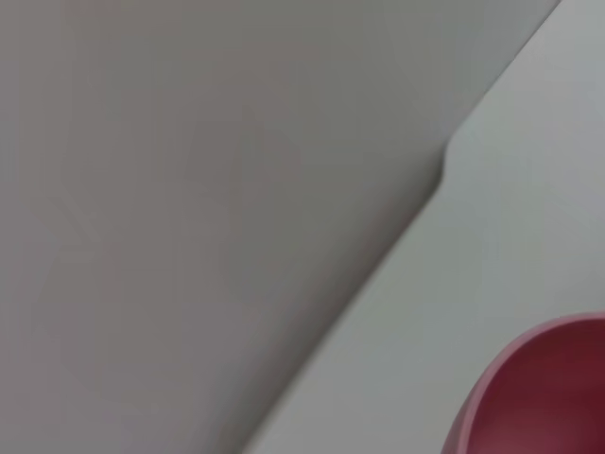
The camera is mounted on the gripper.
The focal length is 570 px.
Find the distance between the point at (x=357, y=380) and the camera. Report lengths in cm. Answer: 42.0 cm.
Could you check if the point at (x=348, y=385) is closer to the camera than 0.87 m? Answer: Yes.
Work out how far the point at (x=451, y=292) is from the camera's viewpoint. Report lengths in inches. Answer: 16.5 in.
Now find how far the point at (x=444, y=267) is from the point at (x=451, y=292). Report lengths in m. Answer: 0.023 m.
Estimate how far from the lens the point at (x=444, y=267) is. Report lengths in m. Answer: 0.433 m.
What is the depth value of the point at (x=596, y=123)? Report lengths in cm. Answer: 43.4 cm.
